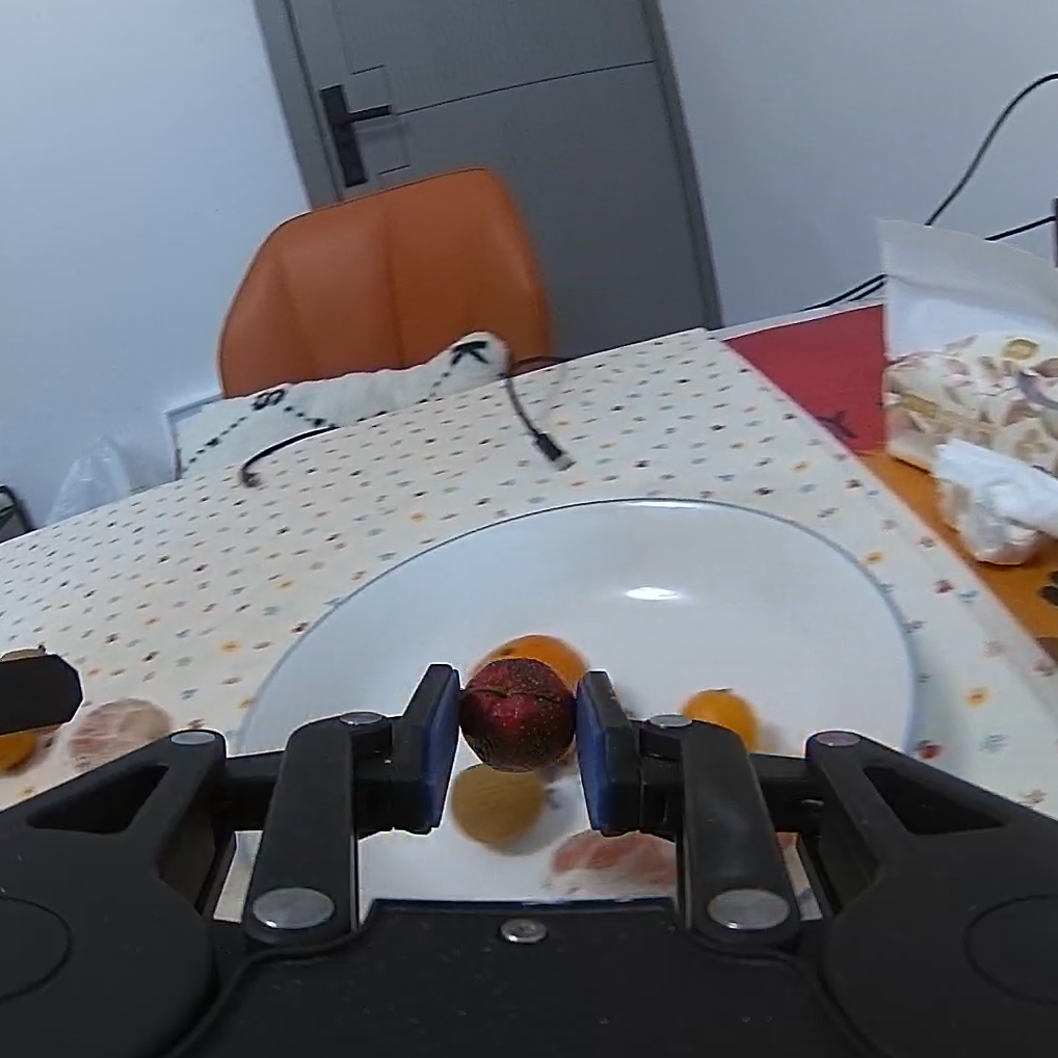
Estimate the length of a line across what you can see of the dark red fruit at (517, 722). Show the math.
Actual span ≈ 1.9 cm
Opposite edges: (517, 659), (517, 771)
Span in the image = 771 − 659 = 112 px
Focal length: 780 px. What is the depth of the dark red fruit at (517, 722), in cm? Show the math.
Distance = focal length × actual span ÷ span in the image = 780 × 1.9 ÷ 112 = 13.2 cm
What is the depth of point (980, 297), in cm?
29.2
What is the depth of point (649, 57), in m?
1.595
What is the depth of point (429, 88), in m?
1.555
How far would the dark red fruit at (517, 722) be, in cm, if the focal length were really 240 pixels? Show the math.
Distance = focal length × actual span ÷ span in the image = 240 × 1.9 ÷ 112 = 4.1 cm
